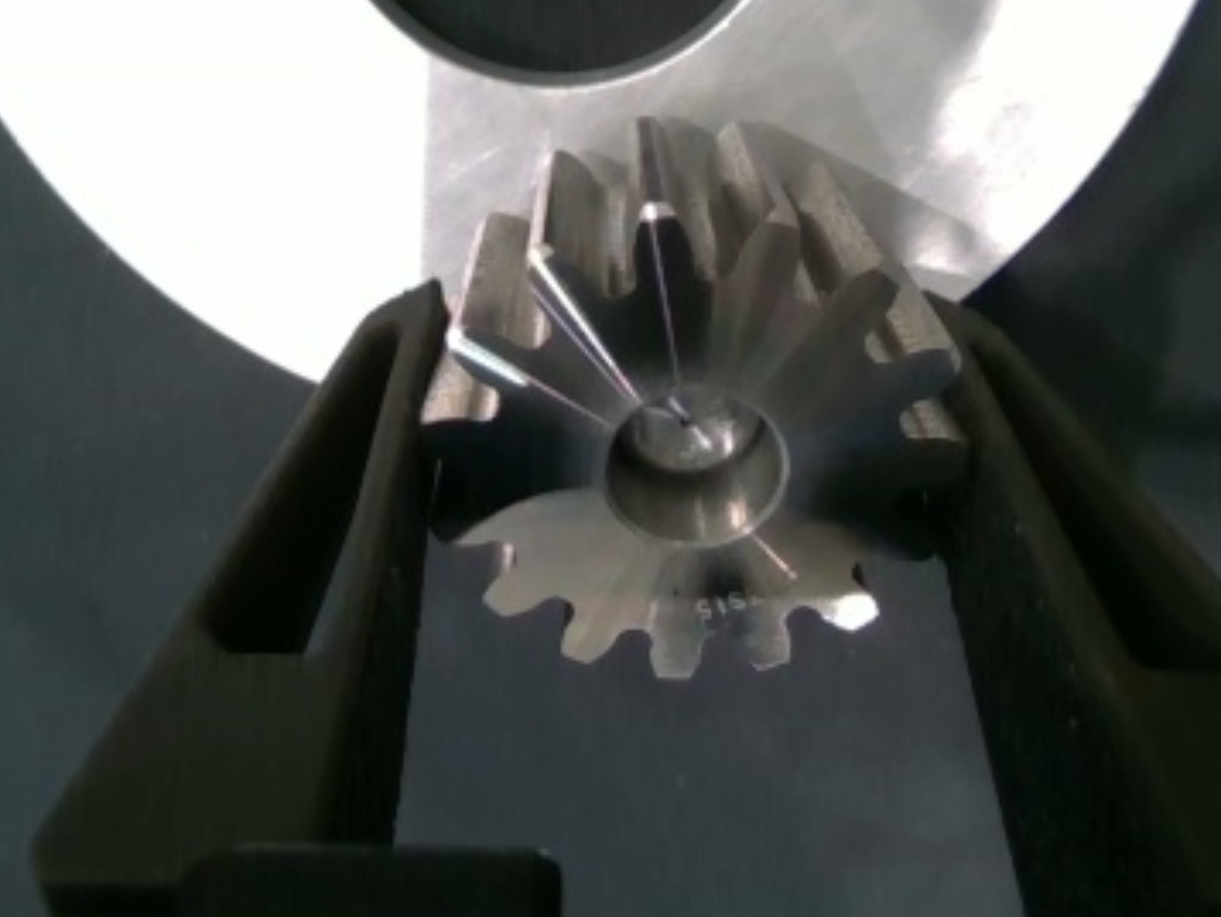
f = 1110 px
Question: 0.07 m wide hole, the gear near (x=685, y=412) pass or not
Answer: yes

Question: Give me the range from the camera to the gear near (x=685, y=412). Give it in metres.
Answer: 0.105 m

